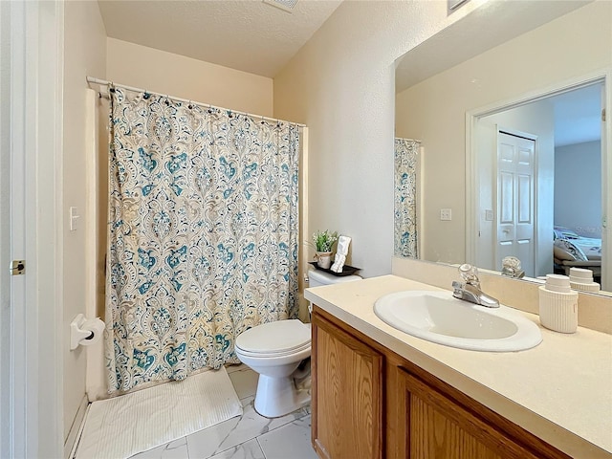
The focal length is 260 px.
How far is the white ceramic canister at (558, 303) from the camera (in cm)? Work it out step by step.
Edges: (558, 274), (558, 332)
True size ≈ 16.0 cm
Size in pixels = 332 - 274 = 58 px
Distance = focal length · true size / size in pixels = 260 · 16.0 / 58 = 71.7 cm
